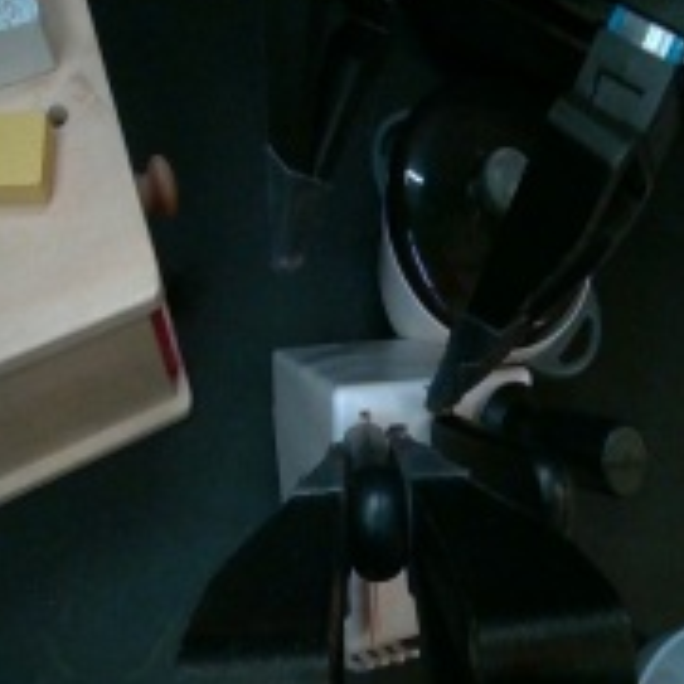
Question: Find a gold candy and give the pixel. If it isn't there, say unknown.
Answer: unknown

